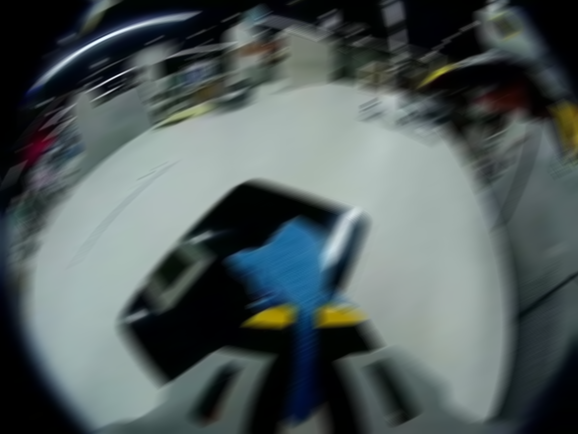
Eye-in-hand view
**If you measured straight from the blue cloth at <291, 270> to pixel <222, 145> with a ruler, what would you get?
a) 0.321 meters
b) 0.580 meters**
a)

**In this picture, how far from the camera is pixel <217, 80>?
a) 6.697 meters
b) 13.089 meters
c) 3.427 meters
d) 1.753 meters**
c)

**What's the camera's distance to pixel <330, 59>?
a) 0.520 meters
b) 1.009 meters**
b)

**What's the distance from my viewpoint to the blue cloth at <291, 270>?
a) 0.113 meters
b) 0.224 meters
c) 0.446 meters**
a)

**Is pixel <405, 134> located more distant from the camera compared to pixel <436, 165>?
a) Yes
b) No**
a)

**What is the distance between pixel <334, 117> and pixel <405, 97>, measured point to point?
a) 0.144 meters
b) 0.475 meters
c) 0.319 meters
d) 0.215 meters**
c)

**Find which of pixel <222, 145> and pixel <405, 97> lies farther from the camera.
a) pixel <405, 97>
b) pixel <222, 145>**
a)

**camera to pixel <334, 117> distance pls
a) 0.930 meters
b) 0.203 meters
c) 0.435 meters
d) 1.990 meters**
c)

